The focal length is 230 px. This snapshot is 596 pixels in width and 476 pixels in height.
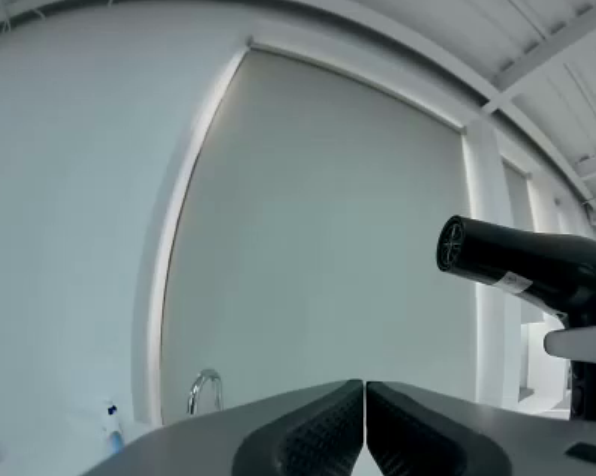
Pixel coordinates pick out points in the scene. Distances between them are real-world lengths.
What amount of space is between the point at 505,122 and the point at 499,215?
105.1 cm

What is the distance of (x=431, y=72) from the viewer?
1.174m

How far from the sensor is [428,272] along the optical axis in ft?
3.114

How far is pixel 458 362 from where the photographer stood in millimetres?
844

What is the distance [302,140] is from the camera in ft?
3.269

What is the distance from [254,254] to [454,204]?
3.662 ft

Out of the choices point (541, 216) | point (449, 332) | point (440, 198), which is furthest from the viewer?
point (541, 216)

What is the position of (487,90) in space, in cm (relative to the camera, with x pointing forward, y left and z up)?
(109.7, -119.9, 109.2)

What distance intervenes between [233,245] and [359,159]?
678 mm

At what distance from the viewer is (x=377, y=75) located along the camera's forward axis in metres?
1.181

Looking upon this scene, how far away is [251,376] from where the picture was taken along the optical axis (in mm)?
692

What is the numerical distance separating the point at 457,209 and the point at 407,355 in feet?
2.912

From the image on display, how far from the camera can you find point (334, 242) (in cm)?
89.1

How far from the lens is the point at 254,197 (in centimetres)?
88.0

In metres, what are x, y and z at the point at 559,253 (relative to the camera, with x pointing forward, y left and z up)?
(0.097, -0.189, -0.003)

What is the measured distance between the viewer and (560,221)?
57.68 inches

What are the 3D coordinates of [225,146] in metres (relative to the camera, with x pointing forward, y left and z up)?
(0.917, 0.295, 0.365)

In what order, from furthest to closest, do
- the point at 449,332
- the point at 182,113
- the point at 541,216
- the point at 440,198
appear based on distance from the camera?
the point at 541,216
the point at 440,198
the point at 449,332
the point at 182,113

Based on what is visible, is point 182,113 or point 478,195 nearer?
point 182,113

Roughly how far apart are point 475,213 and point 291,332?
49.85 inches

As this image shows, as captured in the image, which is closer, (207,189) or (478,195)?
(207,189)

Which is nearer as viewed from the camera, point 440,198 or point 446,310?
point 446,310

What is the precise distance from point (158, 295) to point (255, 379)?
1.365 ft
